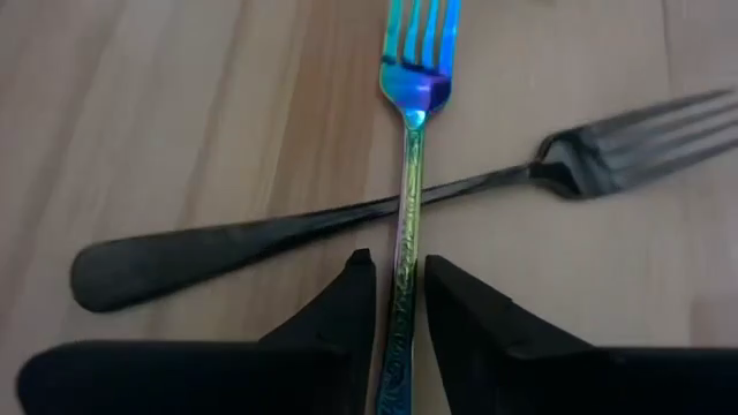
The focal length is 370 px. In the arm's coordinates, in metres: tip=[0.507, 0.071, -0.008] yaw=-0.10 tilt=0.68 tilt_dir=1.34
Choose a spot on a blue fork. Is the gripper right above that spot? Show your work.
Blue fork: at (406, 173)
Spot straight below the gripper: (406, 276)
Offset right in the image ≈ -0.002 m
Offset up in the image ≈ 0.026 m
Image right, in the arm's axes = (cos(yaw), sin(yaw)) = (cos(-0.10), sin(-0.10)) = (0.995, -0.100)
Image up, in the arm's axes = (-sin(yaw), cos(yaw)) = (0.100, 0.995)
Move = offset right × image right + offset up × image up = -0.002 × (0.995, -0.100) + 0.026 × (0.100, 0.995) = (0.001, 0.026) m
New position = tip + move = (0.507, 0.071) + (0.001, 0.026) = (0.508, 0.097) m
Length of the move = √(0.001² + 0.026²) = 0.026 m
Lined up (within 0.02 m)? 0.026 ≥ 0.02, so no
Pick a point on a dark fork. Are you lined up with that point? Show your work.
Dark fork: at (345, 219)
Spot straight below the gripper: (406, 276)
Offset right in the image ≈ -0.018 m
Offset up in the image ≈ 0.014 m
Image right, in the arm's axes = (cos(yaw), sin(yaw)) = (cos(-0.10), sin(-0.10)) = (0.995, -0.100)
Image up, in the arm's axes = (-sin(yaw), cos(yaw)) = (0.100, 0.995)
Move = offset right × image right + offset up × image up = -0.018 × (0.995, -0.100) + 0.014 × (0.100, 0.995) = (-0.017, 0.016) m
New position = tip + move = (0.507, 0.071) + (-0.017, 0.016) = (0.490, 0.087) m
Length of the move = √((-0.017)² + 0.016²) = 0.023 m
Lined up (within 0.02 m)? 0.023 ≥ 0.02, so no
